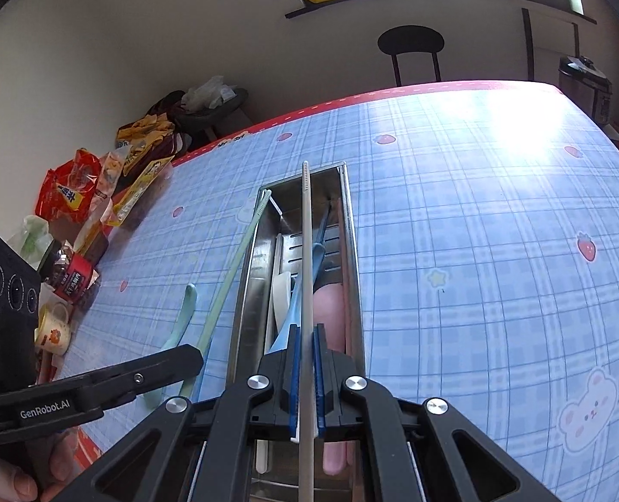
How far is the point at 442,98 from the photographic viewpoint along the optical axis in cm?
33.2

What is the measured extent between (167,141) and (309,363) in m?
0.961

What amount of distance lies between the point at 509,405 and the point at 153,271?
44.3 cm

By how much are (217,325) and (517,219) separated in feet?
1.006

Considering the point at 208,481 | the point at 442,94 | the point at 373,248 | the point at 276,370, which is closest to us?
the point at 208,481

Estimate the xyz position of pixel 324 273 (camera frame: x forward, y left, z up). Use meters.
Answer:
(0.233, -0.013, -0.020)

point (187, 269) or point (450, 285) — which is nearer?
point (450, 285)

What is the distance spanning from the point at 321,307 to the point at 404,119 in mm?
300

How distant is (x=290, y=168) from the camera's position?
353mm

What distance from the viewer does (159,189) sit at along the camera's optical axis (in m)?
0.494

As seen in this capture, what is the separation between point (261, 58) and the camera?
3.033 feet

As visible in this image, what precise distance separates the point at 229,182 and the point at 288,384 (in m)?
0.378

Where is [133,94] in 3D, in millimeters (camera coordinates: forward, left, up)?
(891, 837, 769)

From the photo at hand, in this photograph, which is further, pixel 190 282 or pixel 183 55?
pixel 183 55

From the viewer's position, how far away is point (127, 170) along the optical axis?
0.746 metres

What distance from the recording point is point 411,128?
1.024ft

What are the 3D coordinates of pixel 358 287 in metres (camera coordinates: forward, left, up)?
(0.167, -0.032, -0.023)

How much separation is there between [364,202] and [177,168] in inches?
19.65

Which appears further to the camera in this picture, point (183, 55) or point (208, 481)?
point (183, 55)

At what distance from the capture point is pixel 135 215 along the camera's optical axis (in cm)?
45.5

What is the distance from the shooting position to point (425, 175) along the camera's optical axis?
0.255 m

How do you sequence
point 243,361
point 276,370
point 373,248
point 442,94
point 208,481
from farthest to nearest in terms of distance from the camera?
1. point 442,94
2. point 373,248
3. point 243,361
4. point 276,370
5. point 208,481

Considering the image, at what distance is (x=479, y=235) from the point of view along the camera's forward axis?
194 millimetres
